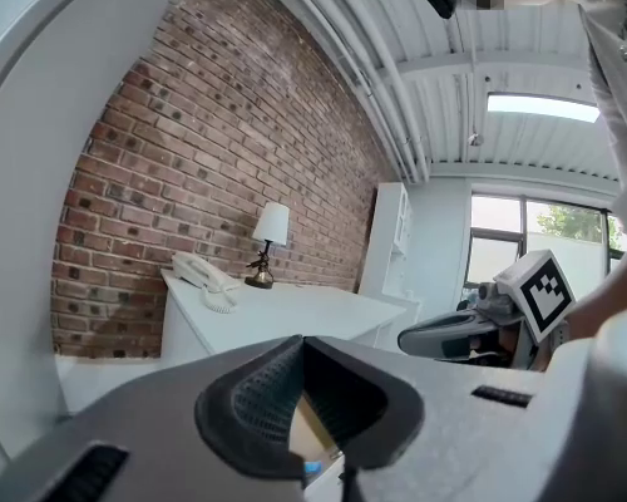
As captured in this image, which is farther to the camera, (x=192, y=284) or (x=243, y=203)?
(x=243, y=203)

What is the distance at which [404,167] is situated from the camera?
2.45 m

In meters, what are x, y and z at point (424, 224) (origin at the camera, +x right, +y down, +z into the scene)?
(1.668, -0.395, 2.642)

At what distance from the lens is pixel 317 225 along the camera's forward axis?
129.1 cm

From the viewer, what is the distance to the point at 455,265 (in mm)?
2353

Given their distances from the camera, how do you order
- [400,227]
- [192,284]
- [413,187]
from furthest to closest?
1. [413,187]
2. [400,227]
3. [192,284]

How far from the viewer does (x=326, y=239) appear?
1.40 meters

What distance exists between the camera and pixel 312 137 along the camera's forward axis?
111.1cm

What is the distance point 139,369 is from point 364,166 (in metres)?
2.14

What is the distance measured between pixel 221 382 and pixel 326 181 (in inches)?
53.41

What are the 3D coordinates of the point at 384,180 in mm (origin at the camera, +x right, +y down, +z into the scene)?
(895, -881, 2233)

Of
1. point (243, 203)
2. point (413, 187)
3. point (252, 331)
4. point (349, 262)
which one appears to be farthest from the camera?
point (413, 187)

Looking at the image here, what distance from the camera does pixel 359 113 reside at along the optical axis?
1.56 m

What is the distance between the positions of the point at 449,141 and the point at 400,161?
785 millimetres

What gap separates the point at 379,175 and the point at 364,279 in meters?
1.21

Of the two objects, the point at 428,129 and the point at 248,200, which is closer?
the point at 248,200

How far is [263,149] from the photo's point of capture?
2.789 feet

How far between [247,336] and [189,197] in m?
0.59

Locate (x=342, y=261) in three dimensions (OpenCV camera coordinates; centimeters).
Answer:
(25.9, 9.4, 165.4)

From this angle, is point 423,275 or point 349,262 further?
point 423,275

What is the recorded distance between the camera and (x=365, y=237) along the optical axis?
196.5cm

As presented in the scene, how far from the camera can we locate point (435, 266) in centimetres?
247.2

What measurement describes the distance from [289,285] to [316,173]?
73.8 cm
